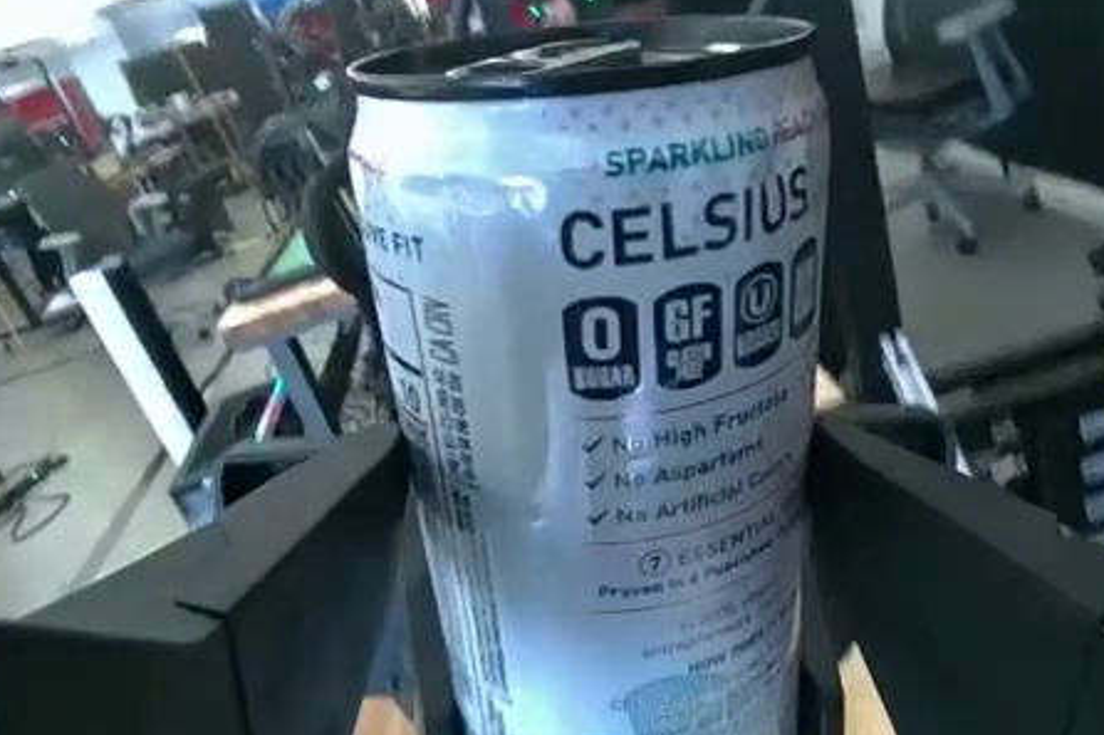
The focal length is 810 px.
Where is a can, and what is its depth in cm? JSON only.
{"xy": [587, 162], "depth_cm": 7.3}
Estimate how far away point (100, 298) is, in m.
2.287
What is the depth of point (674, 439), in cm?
8.4
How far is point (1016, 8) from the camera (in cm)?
256.6
